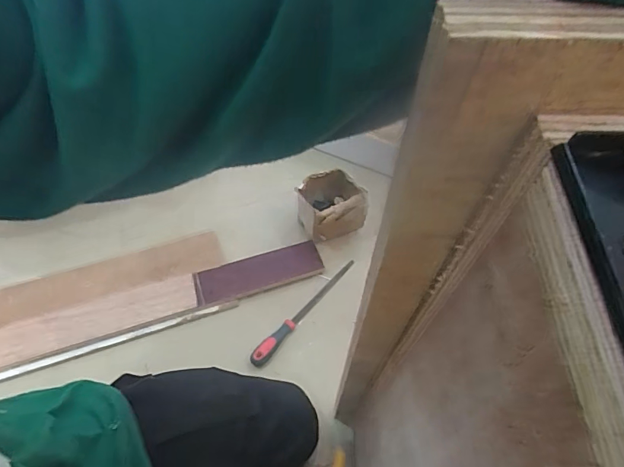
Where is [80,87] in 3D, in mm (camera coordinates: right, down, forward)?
(-90, -57, 161)

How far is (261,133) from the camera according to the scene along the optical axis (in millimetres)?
180

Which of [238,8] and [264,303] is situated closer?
[238,8]

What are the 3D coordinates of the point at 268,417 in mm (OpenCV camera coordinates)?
(-58, 250, 562)

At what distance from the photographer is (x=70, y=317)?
31.63 inches

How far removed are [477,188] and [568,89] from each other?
49 millimetres

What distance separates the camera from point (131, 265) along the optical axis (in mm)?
895

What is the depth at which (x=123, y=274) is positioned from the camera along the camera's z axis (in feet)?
2.896

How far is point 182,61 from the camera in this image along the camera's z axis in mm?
162

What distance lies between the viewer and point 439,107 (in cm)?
12.9

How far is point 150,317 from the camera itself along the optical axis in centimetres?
81.2

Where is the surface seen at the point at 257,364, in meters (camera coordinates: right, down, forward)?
(-0.100, 0.242, 0.762)

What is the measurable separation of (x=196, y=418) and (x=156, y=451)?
56 mm

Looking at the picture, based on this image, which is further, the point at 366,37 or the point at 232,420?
the point at 232,420

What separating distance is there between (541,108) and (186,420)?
1.622 ft

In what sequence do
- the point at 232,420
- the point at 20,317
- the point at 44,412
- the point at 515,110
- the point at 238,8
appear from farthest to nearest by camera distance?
the point at 20,317, the point at 232,420, the point at 44,412, the point at 238,8, the point at 515,110

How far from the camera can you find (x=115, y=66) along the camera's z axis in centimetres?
16.1

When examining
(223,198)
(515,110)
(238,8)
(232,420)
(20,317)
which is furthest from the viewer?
(223,198)

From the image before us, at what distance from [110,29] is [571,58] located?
0.508 feet

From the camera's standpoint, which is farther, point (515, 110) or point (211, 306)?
point (211, 306)

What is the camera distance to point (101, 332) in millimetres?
791

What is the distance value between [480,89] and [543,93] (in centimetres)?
1.8

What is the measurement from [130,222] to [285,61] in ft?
3.047
